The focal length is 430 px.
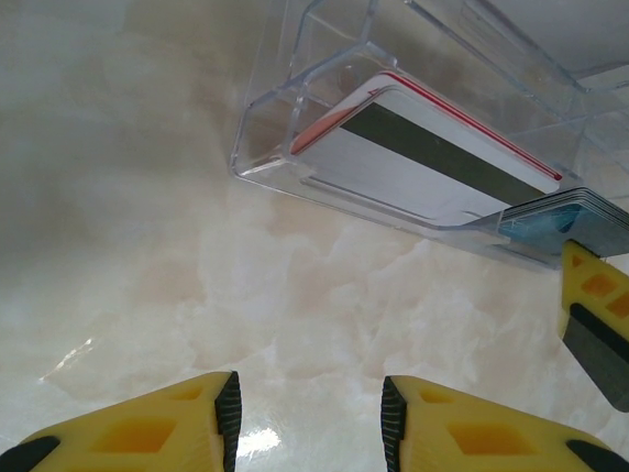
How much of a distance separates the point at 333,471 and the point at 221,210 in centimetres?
12.0

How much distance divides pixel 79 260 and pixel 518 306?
0.721 feet

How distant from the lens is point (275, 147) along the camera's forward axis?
0.143 meters

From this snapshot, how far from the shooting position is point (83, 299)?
0.117 meters

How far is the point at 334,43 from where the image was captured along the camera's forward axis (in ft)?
0.495

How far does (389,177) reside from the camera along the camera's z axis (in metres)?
0.137

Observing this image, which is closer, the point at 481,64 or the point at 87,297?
the point at 87,297

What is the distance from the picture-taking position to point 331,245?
162mm

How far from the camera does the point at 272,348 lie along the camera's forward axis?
153 millimetres

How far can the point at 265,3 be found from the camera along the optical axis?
0.443ft

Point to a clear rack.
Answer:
(265, 134)

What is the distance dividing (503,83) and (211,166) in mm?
152

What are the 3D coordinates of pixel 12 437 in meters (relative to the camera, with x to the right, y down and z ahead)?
(-0.080, 0.053, 0.112)

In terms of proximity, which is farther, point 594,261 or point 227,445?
point 594,261

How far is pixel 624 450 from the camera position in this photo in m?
0.363

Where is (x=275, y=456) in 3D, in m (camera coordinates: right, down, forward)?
(-0.015, 0.082, 0.160)

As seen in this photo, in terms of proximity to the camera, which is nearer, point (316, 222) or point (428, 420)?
point (428, 420)

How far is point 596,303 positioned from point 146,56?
174mm
